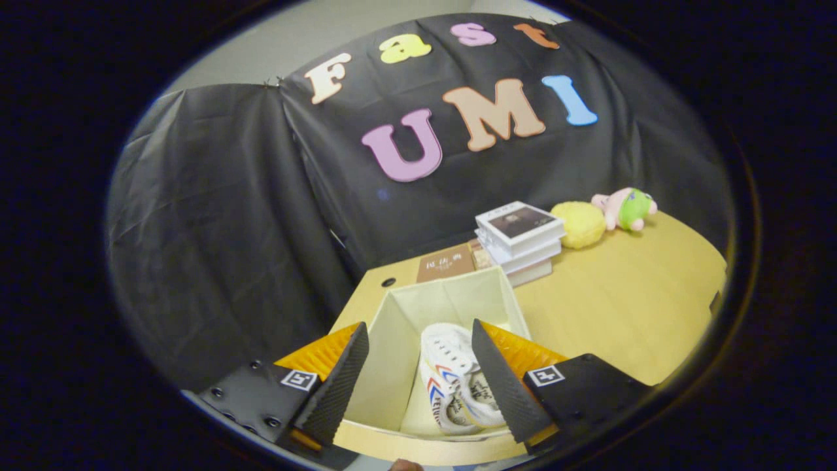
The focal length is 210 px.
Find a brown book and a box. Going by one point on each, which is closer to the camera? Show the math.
Brown book: pixel (448, 263), depth ≈ 61.4 cm
Box: pixel (469, 296), depth ≈ 32.1 cm
Comparison: 32.1 < 61.4
Closer to the camera: box
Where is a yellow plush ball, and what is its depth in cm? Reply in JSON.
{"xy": [582, 216], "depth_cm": 44.5}
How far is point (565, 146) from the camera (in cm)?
65.8
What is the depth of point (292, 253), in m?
0.816
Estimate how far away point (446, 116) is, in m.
0.712
